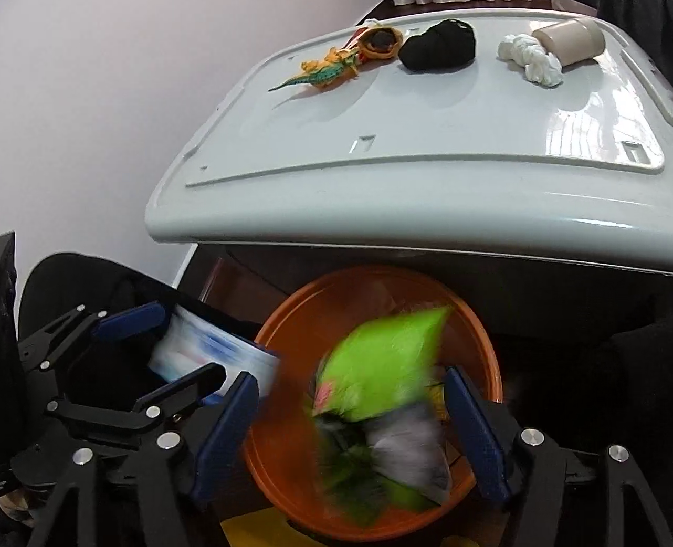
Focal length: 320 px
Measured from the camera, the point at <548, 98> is 210 millimeters away.
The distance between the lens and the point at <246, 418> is 102 millimeters.
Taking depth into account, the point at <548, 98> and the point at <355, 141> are 183 millimeters apart.
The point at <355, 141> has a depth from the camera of 270 millimeters.
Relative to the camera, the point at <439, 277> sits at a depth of 295 millimeters.
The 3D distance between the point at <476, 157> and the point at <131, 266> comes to 730 millimeters.
